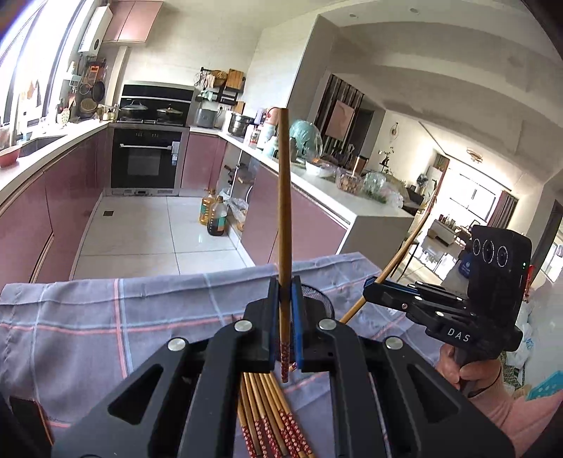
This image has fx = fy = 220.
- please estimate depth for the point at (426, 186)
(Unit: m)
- About 5.33 meters
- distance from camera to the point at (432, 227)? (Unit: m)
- About 3.93 meters
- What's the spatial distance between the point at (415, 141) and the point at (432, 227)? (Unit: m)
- About 2.46 meters
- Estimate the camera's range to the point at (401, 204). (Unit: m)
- About 1.14 meters
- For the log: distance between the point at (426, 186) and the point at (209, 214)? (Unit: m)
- About 6.12 meters
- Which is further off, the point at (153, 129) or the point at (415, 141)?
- The point at (415, 141)
